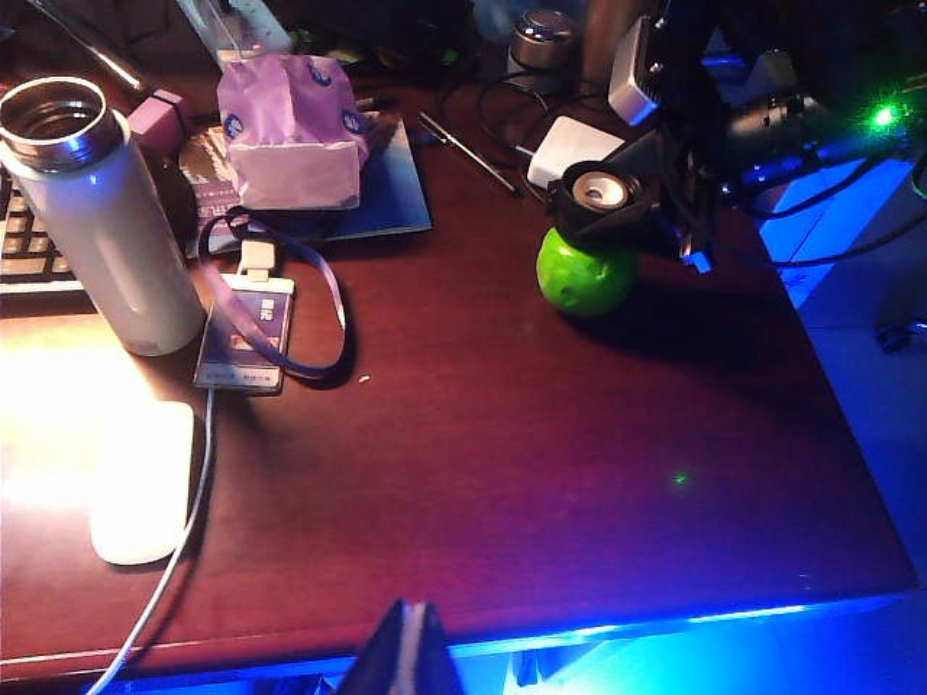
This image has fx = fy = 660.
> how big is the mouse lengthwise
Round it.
Around 4 inches.
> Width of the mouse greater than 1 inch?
Yes.
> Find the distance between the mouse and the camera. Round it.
Around 17 inches.
